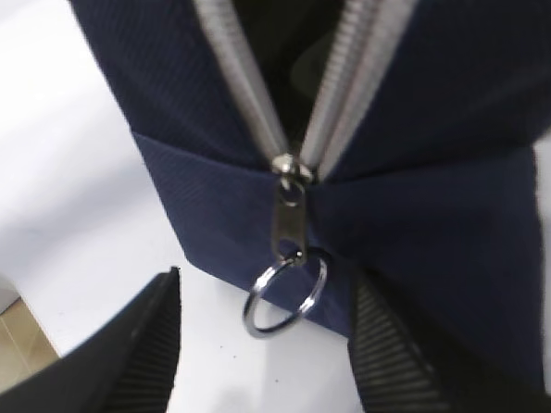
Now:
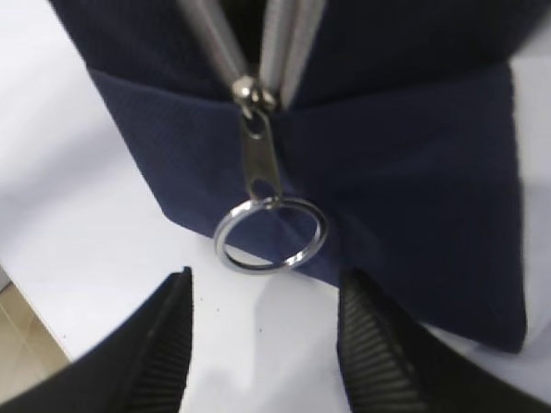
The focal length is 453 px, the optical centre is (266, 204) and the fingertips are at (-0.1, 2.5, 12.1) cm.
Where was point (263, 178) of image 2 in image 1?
[291, 239]
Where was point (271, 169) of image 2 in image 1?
[300, 232]
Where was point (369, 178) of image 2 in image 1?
[392, 242]
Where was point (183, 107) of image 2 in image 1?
[222, 174]
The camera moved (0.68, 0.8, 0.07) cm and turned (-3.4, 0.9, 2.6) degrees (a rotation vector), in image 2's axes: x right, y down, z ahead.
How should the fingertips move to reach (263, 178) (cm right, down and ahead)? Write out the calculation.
Same point in image 1: (291, 239)
Lens distortion: small
Without the rotation = (291, 239) rotated by (3.4, -0.9, -2.6) degrees = (285, 211)
Parallax in y = 211 − 178 = 33 px
Pixels from centre = 211 − 204 = 7 px
Depth = (focal length × move down − pixels from centre × move ahead) ÷ parallax = (453 × 0.8 − 7 × 0.07) ÷ 33 = (362.4 − 0.49) ÷ 33 = 361.91 ÷ 33 = 11.0 cm
Right of the camera = (x − centre x) × depth ÷ focal length = (263 − 266) × 11.0 ÷ 453 = -0.1 cm
Down from the camera = (y − centre y) × depth ÷ focal length = (178 − 204) × 11.0 ÷ 453 = -0.6 cm
Offset = (right, down, depth) − fingertips = (-0.1, -0.6, 11.0) − (-0.1, 2.5, 12.1) = (0.0, -3.1, -1.1) cm
Between the fingers? no
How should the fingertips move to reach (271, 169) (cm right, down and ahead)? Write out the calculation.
Same point in image 1: (300, 232)
Lens distortion: small
Without the rotation = (300, 232) rotated by (3.4, -0.9, -2.6) degrees = (293, 204)
Parallax in y = 204 − 169 = 35 px
Pixels from centre = 204 − 204 = 0 px
Depth = (focal length × move down − pixels from centre × move ahead) ÷ parallax = (453 × 0.8 − 0 × 0.07) ÷ 35 = (362.4 − 0) ÷ 35 = 362.4 ÷ 35 = 10.4 cm
Right of the camera = (x − centre x) × depth ÷ focal length = (271 − 266) × 10.4 ÷ 453 = 0.1 cm
Down from the camera = (y − centre y) × depth ÷ focal length = (169 − 204) × 10.4 ÷ 453 = -0.8 cm
Offset = (right, down, depth) − fingertips = (0.1, -0.8, 10.4) − (-0.1, 2.5, 12.1) = (0.2, -3.3, -1.7) cm
Between the fingers? no
